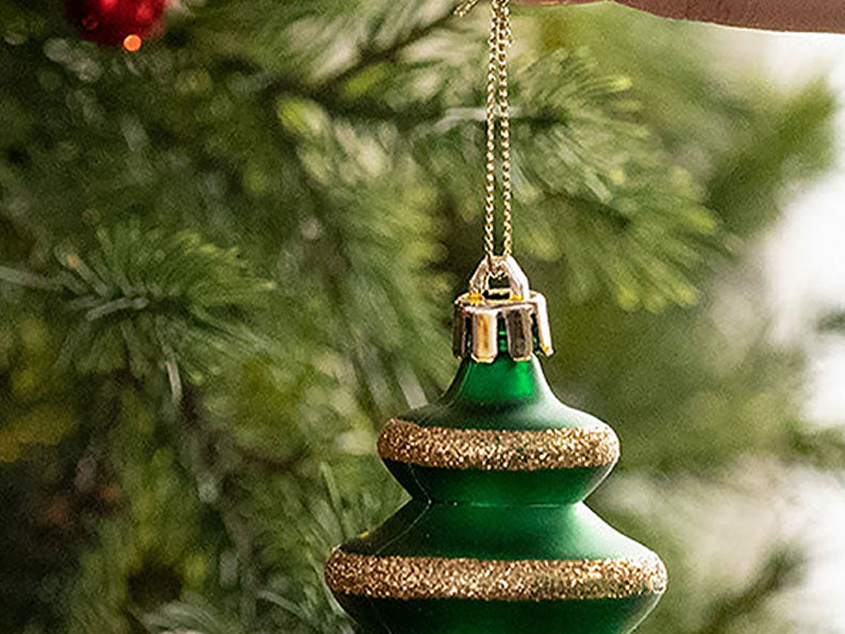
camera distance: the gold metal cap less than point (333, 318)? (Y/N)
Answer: Y.
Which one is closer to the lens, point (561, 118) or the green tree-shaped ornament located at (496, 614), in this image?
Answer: The green tree-shaped ornament located at (496, 614).
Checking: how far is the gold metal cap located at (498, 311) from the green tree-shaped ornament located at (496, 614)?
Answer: Approx. 4.4 centimetres.
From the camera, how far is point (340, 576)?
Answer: Approx. 37.1 centimetres.
